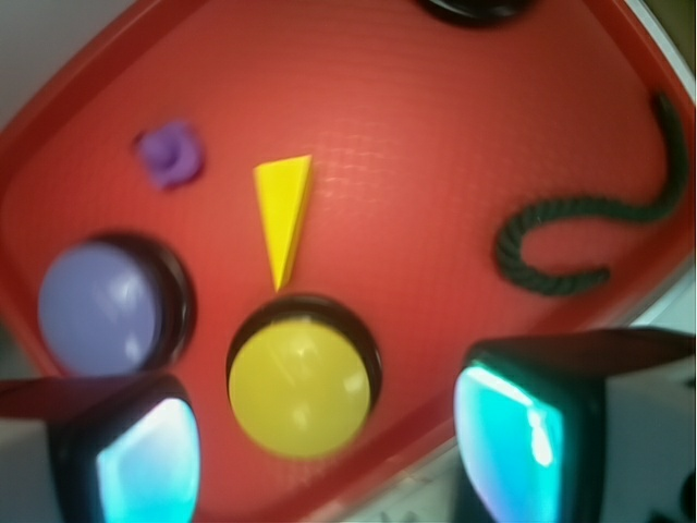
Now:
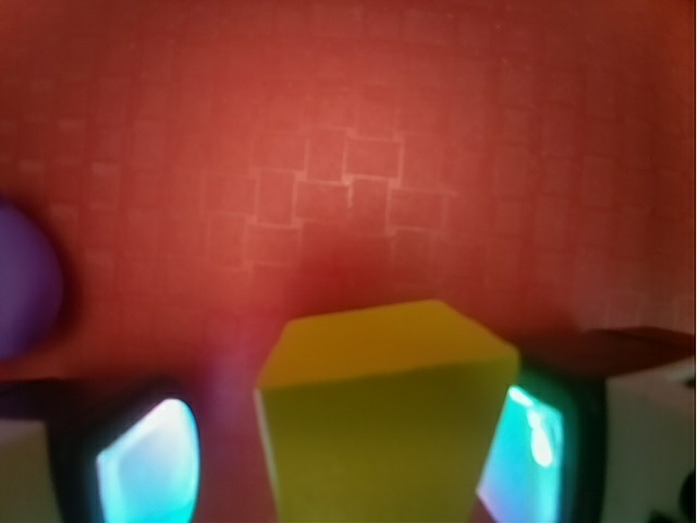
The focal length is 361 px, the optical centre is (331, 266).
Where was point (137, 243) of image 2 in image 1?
[225, 149]
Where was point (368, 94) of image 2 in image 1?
[301, 104]
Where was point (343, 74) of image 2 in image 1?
[293, 98]
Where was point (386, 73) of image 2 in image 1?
[307, 98]
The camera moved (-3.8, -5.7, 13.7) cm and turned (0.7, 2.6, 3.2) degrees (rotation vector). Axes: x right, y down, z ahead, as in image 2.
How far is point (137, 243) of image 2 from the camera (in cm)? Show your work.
Same point in image 1: (225, 149)
Lens distortion: small
Corrected for the turn = (225, 149) rotated by (-0.7, -2.6, -3.2) degrees = (201, 159)
Shift in y = 159 − 243 = -84 px
Pixels from centre = 159 − 266 = -107 px
Depth = (focal length × move down − pixels from centre × move ahead) / shift = (361 × (-5.7) − (-107) × 13.7) / (-84) = (-2057.7 − (-1465.9)) / (-84) = -591.8 / (-84) = 7.0 cm
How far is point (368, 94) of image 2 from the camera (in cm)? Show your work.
Same point in image 1: (301, 104)
Lens distortion: small
Corrected for the turn = (301, 104) rotated by (-0.7, -2.6, -3.2) degrees = (276, 111)
Shift in x = 276 − 368 = -92 px
Pixels from centre = 276 − 331 = -55 px
Depth = (focal length × move right − pixels from centre × move ahead) / shift = (361 × (-3.8) − (-55) × 13.7) / (-92) = (-1371.8 − (-753.5)) / (-92) = -618.3 / (-92) = 6.7 cm
